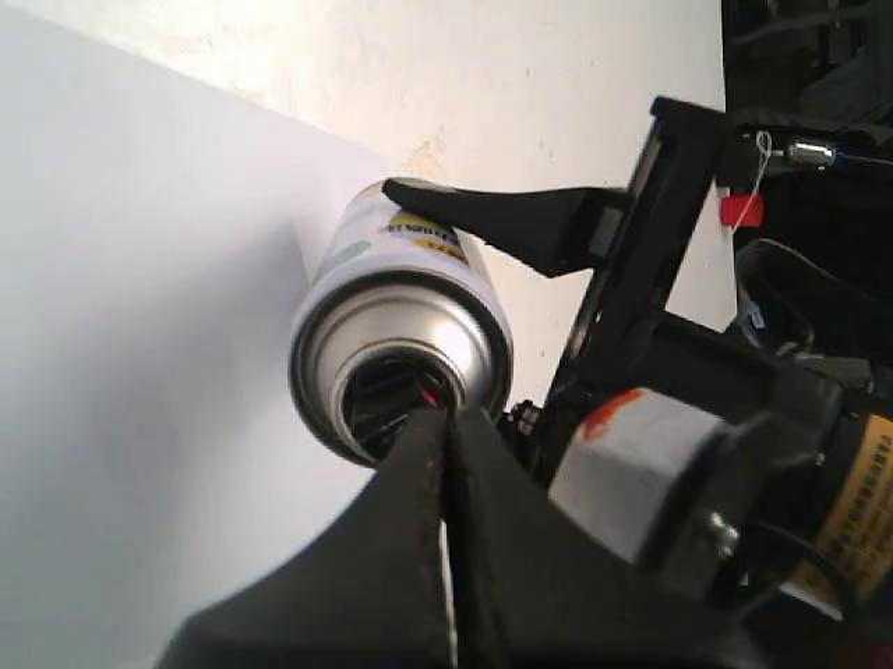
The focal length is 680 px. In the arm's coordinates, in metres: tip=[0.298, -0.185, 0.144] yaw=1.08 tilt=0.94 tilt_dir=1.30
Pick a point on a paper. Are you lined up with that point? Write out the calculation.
Paper: at (169, 205)
Spot straight below the gripper: (26, 347)
Error right in the picture ≈ 0.051 m
Error up in the picture ≈ 0.042 m
Picture right, in the arm's axes = (cos(yaw), sin(yaw)) = (cos(1.08), sin(1.08)) = (0.471, 0.882)
Picture up, in the arm's axes = (-sin(yaw), cos(yaw)) = (-0.882, 0.471)
Move = error right × picture right + error up × picture up = 0.051 × (0.471, 0.882) + 0.042 × (-0.882, 0.471) = (-0.013, 0.065) m
New position = tip + move = (0.298, -0.185) + (-0.013, 0.065) = (0.285, -0.120) m
Length of the move = √((-0.013)² + 0.065²) = 0.066 m
Lined up (within 0.02 m)? 0.066 ≥ 0.02, so no
